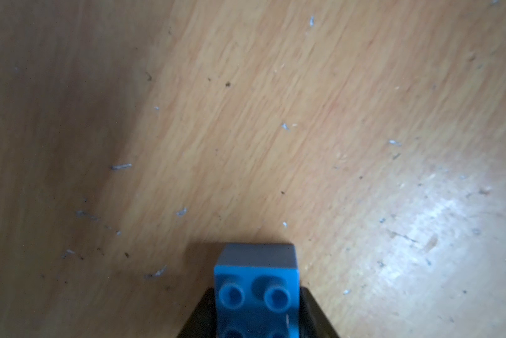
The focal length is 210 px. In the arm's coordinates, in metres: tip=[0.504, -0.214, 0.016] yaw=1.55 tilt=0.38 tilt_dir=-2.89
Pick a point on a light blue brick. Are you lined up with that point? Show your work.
Light blue brick: at (257, 261)
Where the gripper would land: (252, 297)
Gap right in the image ≈ 0.003 m
Gap up in the image ≈ 0.023 m
Image right, in the arm's axes = (cos(yaw), sin(yaw)) = (cos(1.55), sin(1.55)) = (0.021, 1.000)
Image up, in the arm's axes = (-sin(yaw), cos(yaw)) = (-1.000, 0.021)
Move = gap right × image right + gap up × image up = 0.003 × (0.021, 1.000) + 0.023 × (-1.000, 0.021) = (-0.023, 0.003) m
New position = tip + move = (0.504, -0.214) + (-0.023, 0.003) = (0.481, -0.211) m
Distance to move = √((-0.023)² + 0.003²) = 0.023 m
Lined up (within 0.02 m)? 0.023 ≥ 0.02, so no
